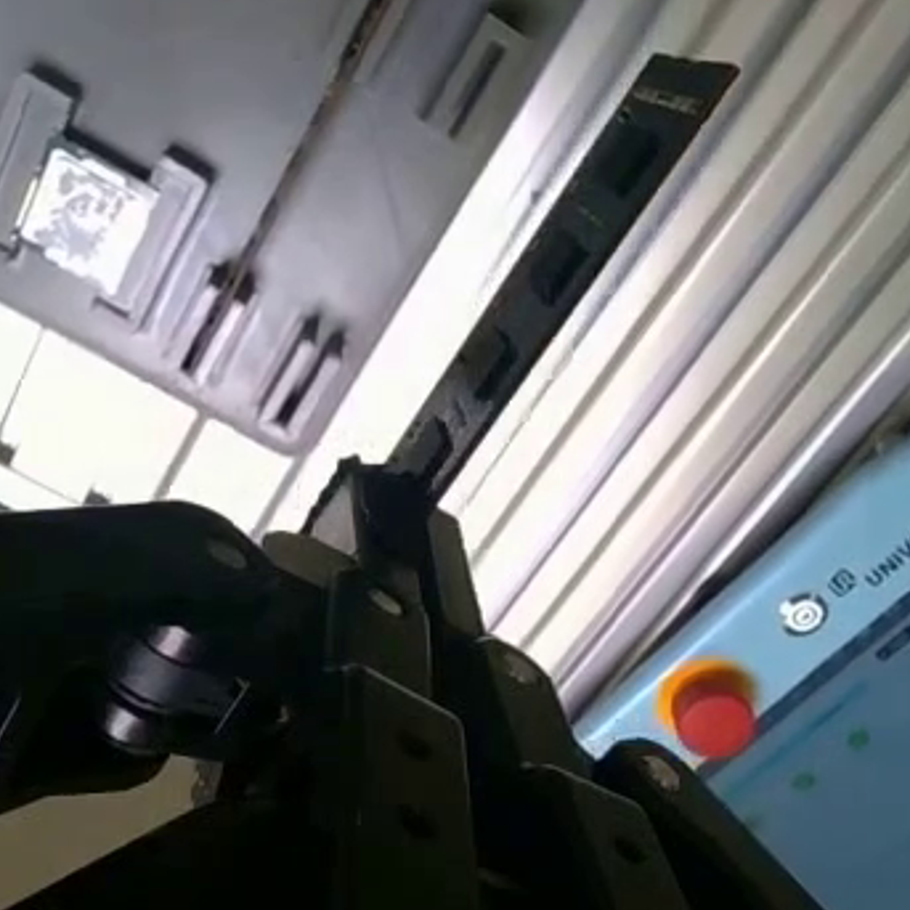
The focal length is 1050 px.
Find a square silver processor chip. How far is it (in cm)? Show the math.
Location: (86, 213)
Edge pixels: (30, 188), (138, 246)
Apparent span = sqrt((138 - 30)^2 + (246 - 188)^2) = 123 px
Physical span: about 3.8 cm
Depth = focal length * physical span / apparent span = 1050 * 3.8 / 123 = 32.4 cm
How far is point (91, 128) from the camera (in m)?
0.333
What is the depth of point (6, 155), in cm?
32.9
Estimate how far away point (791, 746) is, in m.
0.418
